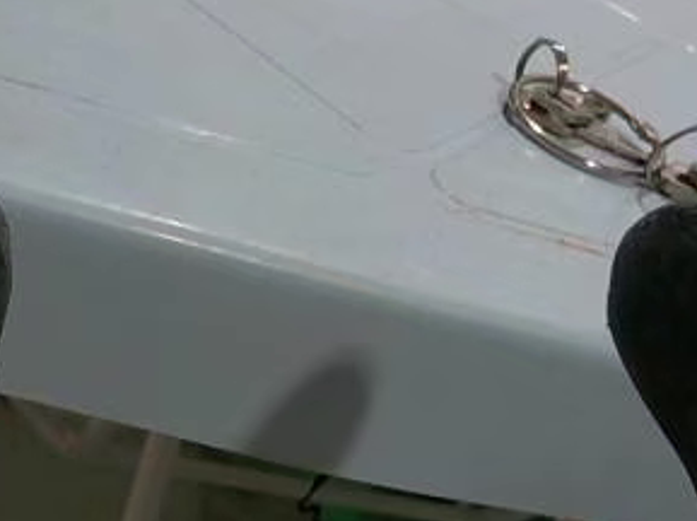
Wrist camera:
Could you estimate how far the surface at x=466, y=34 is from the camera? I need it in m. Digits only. 0.305
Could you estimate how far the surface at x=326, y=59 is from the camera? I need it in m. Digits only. 0.246
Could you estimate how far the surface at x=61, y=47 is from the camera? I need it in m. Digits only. 0.197
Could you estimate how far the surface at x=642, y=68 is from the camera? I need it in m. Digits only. 0.342
